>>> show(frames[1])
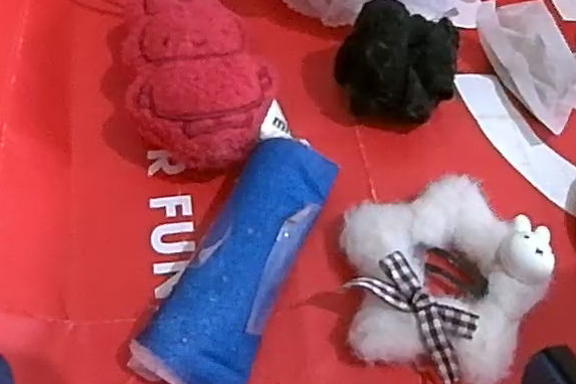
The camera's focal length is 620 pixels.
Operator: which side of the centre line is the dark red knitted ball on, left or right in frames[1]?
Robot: left
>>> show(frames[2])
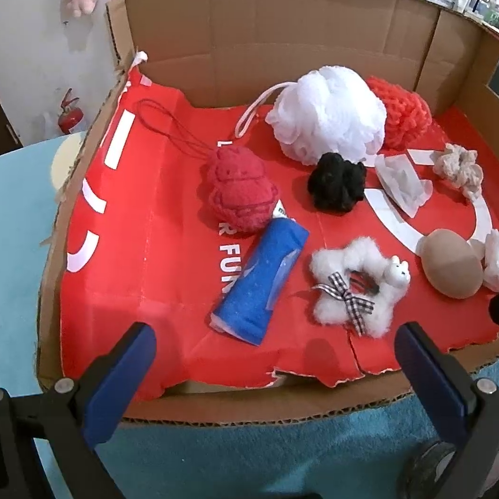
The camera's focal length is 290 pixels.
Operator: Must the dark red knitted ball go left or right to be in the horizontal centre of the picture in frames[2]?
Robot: left
